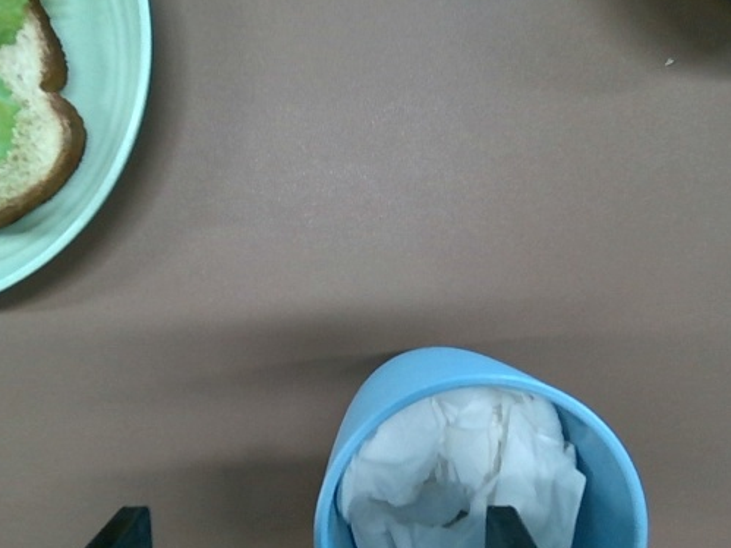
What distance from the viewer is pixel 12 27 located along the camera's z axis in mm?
204

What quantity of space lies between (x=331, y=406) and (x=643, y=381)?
0.430 ft

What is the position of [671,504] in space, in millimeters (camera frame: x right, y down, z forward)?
(131, 99, 239)

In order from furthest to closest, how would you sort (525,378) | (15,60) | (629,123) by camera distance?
(629,123), (15,60), (525,378)

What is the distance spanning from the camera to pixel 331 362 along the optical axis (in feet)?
0.762

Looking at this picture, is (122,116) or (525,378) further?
(122,116)

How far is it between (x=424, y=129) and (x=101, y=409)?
17.5 centimetres

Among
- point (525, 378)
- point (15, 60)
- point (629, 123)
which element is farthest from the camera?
point (629, 123)

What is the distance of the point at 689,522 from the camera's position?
23.9 cm

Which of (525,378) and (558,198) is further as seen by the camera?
(558,198)

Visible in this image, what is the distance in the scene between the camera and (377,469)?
0.527ft

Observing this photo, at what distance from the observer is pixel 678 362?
0.236m

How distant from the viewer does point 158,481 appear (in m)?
0.232

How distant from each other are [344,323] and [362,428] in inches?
3.83

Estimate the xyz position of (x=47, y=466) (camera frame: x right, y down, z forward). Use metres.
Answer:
(-0.133, 0.081, 0.230)

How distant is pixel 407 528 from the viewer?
0.161m

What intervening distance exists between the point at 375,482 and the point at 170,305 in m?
0.117

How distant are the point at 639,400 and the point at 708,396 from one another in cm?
2.9

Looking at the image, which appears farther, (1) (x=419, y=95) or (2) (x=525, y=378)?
(1) (x=419, y=95)

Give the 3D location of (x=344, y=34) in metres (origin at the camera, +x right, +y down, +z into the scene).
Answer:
(-0.008, -0.094, 0.228)

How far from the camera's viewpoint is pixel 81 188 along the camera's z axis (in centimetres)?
21.7

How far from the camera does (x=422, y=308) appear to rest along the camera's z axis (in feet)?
0.763

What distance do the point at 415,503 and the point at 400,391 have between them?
0.039 meters
